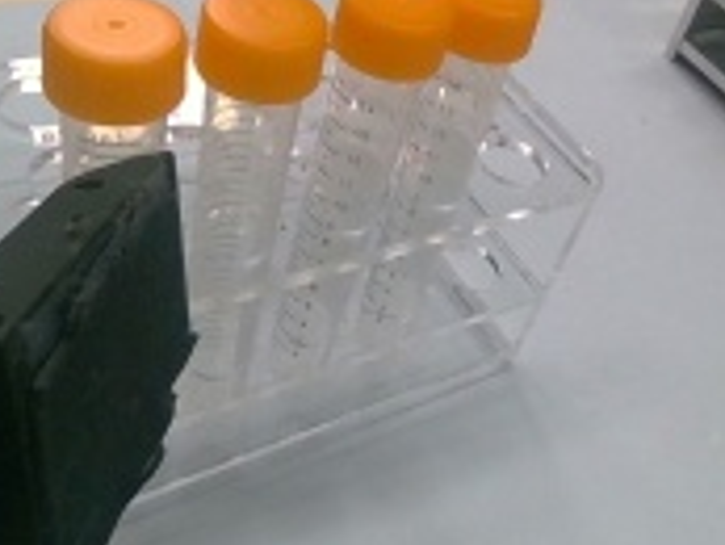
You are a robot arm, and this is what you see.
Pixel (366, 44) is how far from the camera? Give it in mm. approximately 155 millimeters
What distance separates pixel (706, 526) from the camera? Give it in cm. approximately 24.1 centimeters
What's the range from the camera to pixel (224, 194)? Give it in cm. approximately 16.7 centimeters
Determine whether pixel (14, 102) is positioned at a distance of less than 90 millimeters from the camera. no
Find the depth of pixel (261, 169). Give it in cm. approximately 16.2 centimeters
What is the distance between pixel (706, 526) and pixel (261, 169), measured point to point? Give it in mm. approximately 159 millimeters
